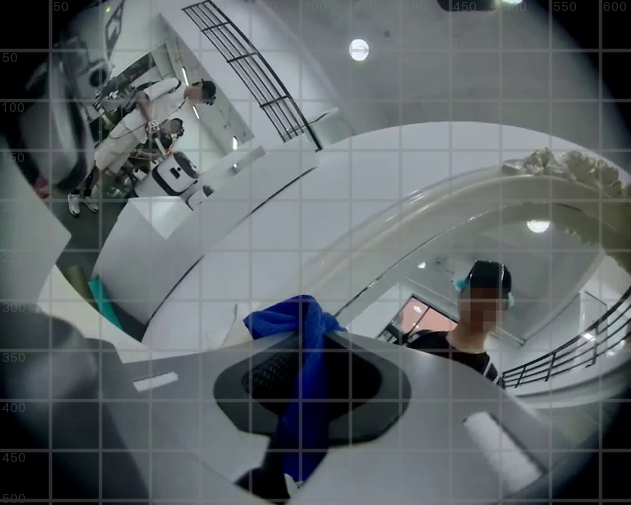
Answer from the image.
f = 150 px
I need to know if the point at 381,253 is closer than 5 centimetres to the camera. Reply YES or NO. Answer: NO
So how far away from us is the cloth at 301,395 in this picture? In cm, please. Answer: 7.7 centimetres
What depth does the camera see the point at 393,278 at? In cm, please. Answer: 14.0 centimetres
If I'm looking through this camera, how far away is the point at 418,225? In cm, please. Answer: 11.8 centimetres
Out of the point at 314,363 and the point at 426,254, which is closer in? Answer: the point at 314,363
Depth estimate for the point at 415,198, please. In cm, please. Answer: 13.4 centimetres
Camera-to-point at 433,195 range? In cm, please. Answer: 12.3 centimetres
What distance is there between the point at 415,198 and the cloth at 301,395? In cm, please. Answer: 19.8 centimetres
